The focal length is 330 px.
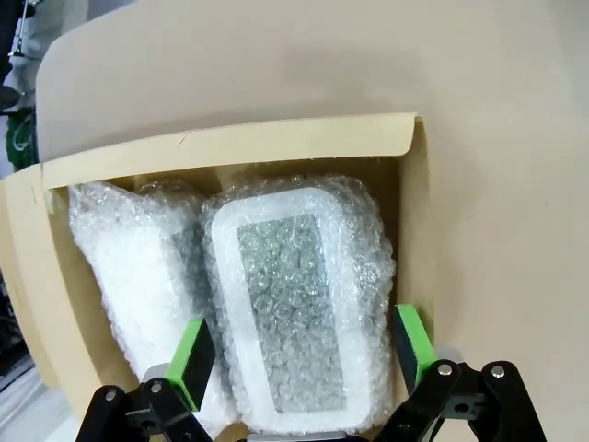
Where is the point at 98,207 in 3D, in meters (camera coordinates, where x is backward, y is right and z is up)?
(-0.135, -0.092, 0.009)

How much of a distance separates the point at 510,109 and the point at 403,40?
0.255ft

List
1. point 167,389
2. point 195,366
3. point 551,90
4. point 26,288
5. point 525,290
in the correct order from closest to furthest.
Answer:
point 167,389, point 195,366, point 551,90, point 525,290, point 26,288

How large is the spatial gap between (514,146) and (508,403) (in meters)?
0.16

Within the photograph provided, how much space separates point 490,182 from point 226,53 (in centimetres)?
18.4

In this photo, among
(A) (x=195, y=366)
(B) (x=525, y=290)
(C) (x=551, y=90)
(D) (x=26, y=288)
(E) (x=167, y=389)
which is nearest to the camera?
(E) (x=167, y=389)

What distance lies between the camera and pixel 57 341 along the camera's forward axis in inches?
7.21

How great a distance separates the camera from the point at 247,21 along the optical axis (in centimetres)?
18.2

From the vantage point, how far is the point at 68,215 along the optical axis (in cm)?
15.5

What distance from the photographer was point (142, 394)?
89 mm

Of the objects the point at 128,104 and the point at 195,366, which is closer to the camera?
the point at 195,366

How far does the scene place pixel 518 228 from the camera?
7.32 inches

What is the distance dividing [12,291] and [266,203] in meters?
0.29

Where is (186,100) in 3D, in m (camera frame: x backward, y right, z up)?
(-0.203, -0.074, 0.083)

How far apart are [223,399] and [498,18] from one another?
28.8cm

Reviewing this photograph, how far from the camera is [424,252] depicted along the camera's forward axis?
12.6 centimetres

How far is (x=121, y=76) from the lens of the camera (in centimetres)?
20.6

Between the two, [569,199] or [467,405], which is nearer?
[467,405]

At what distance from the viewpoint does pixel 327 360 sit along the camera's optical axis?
0.16m

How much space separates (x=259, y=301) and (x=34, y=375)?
1.76 m

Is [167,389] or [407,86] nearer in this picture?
[167,389]

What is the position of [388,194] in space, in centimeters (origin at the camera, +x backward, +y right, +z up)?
(-19.3, 5.4, 1.9)

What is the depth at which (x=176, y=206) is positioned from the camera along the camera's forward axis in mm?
163
